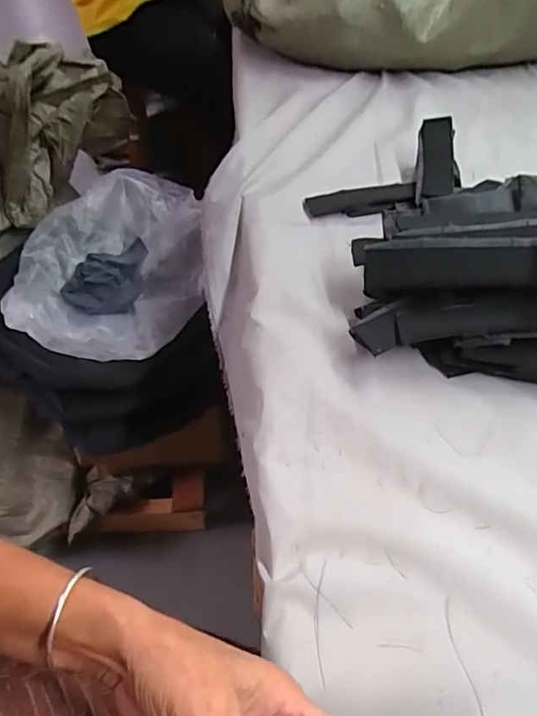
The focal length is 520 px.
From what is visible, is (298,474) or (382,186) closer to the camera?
(298,474)

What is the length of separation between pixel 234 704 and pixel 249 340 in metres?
0.359

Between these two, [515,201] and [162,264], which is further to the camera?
[162,264]

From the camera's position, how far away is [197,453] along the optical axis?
1077 mm

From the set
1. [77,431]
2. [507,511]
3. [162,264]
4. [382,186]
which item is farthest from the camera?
[162,264]

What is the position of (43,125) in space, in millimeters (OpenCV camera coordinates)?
(-422, -423, 1058)

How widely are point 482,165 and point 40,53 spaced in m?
0.772

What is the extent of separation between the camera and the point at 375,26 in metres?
0.913

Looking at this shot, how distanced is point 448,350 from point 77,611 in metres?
0.372

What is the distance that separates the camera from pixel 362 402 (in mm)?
472

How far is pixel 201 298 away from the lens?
37.51 inches

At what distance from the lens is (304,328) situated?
52.9 cm

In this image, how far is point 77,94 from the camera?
42.71 inches

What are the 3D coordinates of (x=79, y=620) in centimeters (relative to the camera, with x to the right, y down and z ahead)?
(-10.0, 14.2, 26.3)

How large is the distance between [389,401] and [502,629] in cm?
20.8

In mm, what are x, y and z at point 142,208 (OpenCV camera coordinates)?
(-233, -265, 1020)

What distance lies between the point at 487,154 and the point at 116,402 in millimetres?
693

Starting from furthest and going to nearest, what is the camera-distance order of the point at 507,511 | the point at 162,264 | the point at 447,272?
the point at 162,264, the point at 447,272, the point at 507,511

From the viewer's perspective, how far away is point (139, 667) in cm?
23.8

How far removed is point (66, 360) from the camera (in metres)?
0.862

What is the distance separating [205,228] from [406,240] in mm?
337

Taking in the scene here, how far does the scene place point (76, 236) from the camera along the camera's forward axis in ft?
3.306

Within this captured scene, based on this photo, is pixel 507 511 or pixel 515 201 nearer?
pixel 507 511
